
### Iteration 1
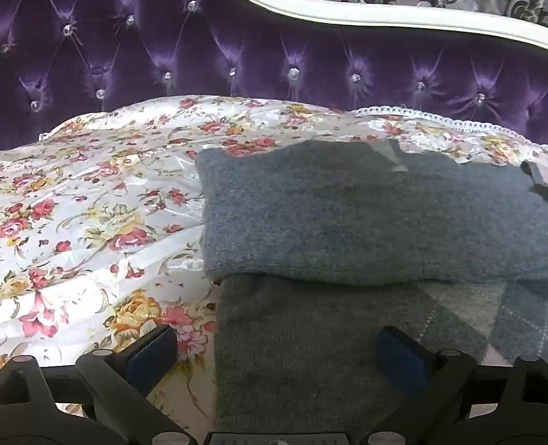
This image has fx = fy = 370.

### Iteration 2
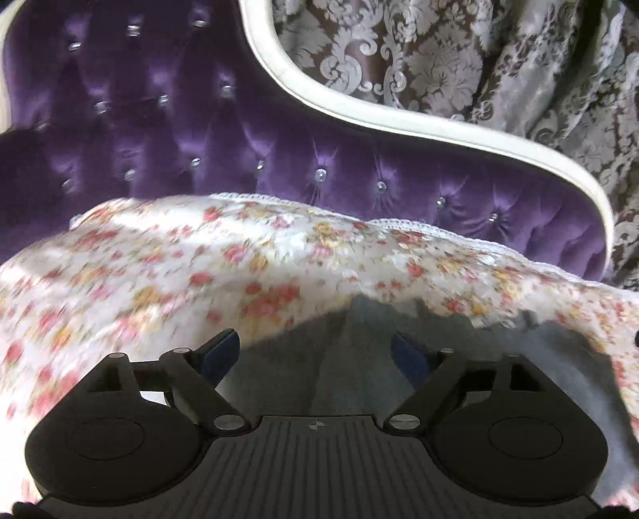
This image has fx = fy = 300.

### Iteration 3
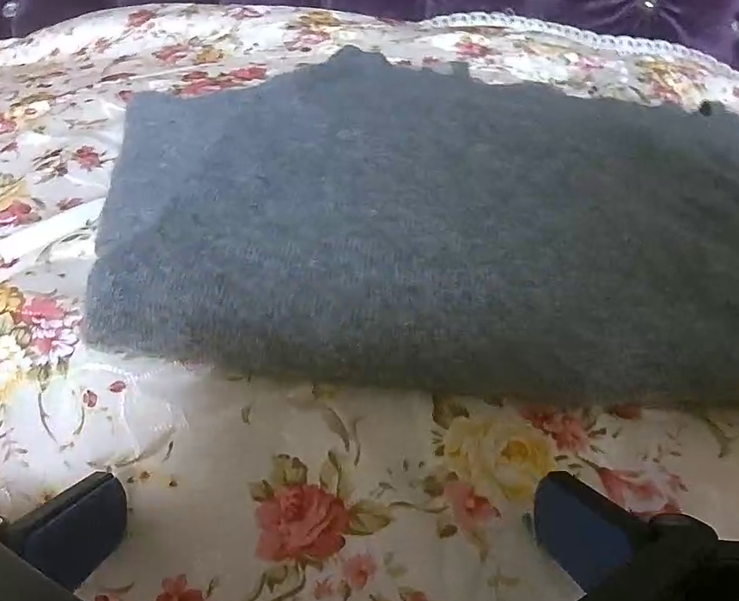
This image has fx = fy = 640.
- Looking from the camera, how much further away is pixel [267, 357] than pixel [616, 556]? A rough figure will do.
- roughly 7 centimeters
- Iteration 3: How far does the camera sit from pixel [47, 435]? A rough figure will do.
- roughly 14 centimeters
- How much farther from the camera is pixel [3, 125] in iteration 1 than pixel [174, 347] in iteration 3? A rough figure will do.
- 23 centimeters
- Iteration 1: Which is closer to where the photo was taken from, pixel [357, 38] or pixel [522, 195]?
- pixel [522, 195]
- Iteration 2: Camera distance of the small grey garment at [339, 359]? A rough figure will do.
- roughly 21 centimeters
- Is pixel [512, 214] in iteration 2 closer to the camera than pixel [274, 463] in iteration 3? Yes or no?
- no
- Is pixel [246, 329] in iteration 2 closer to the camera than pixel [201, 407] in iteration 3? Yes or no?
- no
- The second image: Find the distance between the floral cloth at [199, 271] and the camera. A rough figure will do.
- roughly 27 centimeters
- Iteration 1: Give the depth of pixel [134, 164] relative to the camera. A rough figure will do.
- roughly 29 centimeters
